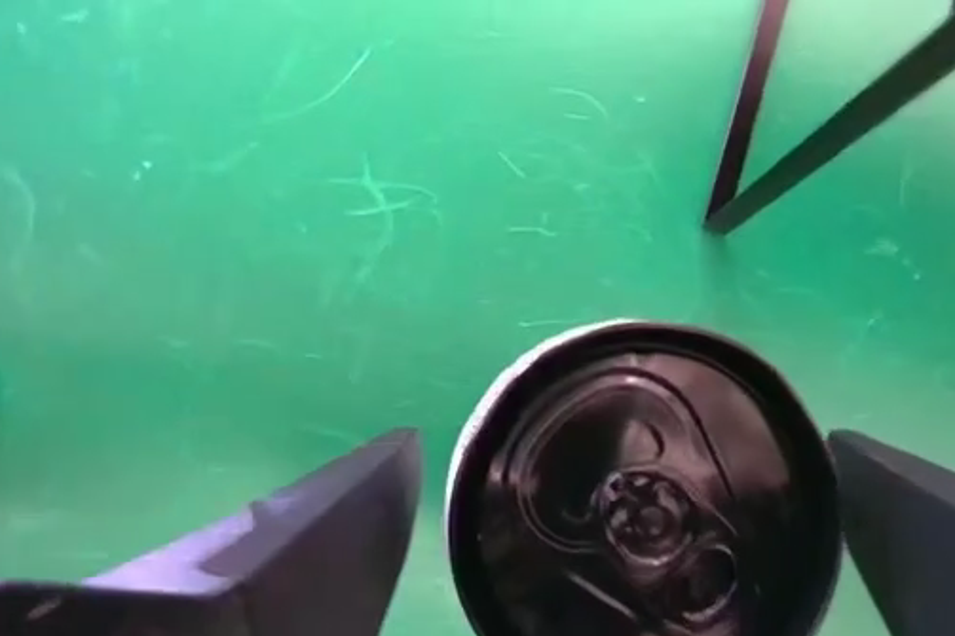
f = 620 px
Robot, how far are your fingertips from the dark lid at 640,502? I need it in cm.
1.7 cm.

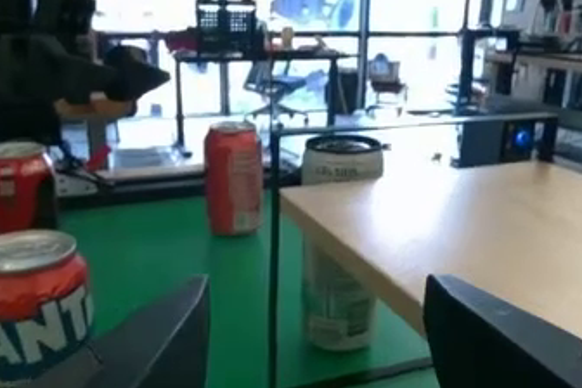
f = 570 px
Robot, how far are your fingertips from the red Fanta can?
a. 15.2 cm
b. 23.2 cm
b. 23.2 cm

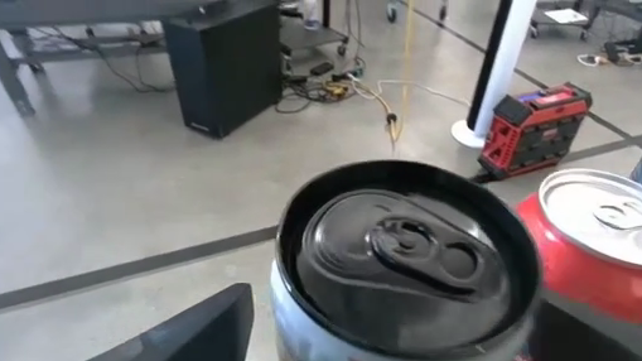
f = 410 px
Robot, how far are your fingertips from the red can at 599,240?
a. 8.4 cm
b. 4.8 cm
a. 8.4 cm

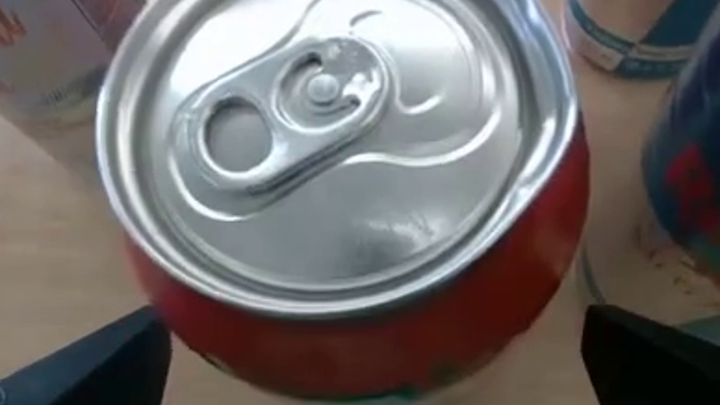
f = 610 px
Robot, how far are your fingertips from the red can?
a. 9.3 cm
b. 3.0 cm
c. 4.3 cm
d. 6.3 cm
c. 4.3 cm

